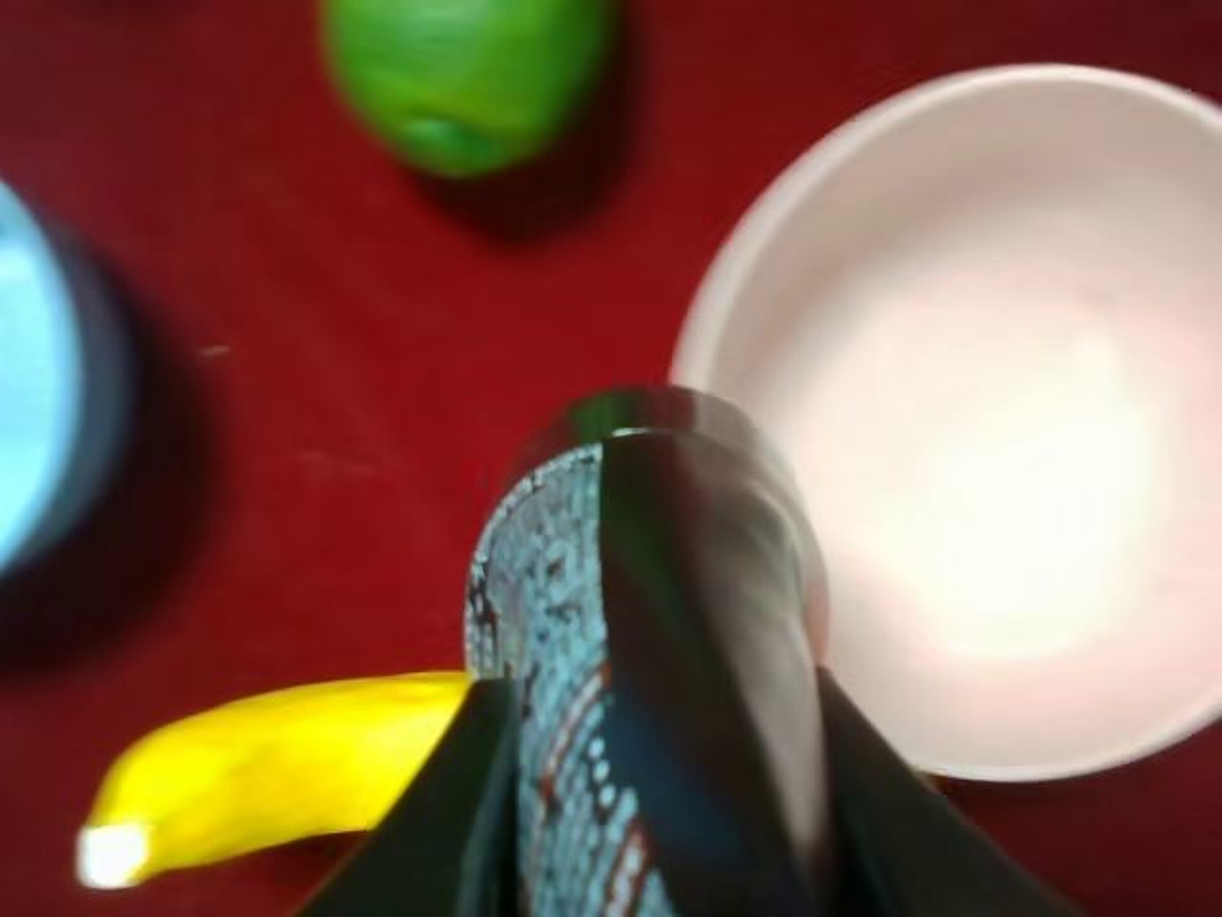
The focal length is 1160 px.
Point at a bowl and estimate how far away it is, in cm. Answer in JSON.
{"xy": [961, 310], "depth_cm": 31.0}
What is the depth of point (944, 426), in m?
0.313
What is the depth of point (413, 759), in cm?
28.4
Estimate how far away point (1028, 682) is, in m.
0.285
